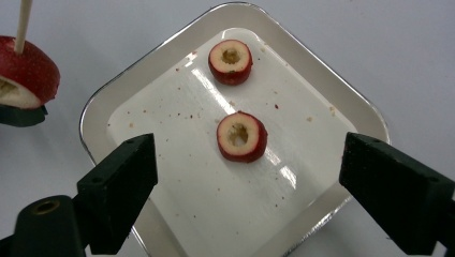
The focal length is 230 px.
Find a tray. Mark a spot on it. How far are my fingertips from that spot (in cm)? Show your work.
Where the fingertips would meet: pixel (245, 141), depth ≈ 11.2 cm
Tray: pixel (228, 209), depth ≈ 14.1 cm
Ahead = object depth - fingertip depth = 14.1 - 11.2 = 2.9 cm
Right of the fingertips ≈ -0.8 cm
Down from the fingertips ≈ 4.3 cm
Straight-line distance = sqrt(ahead^2 + right^2 + down^2) = sqrt(2.9^2 + (-0.8)^2 + 4.3^2) = 5.2 cm
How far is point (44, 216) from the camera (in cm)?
5.5
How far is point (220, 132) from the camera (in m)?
0.136
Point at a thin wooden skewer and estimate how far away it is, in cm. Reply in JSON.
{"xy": [19, 42], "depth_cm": 9.2}
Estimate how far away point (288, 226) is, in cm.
13.3
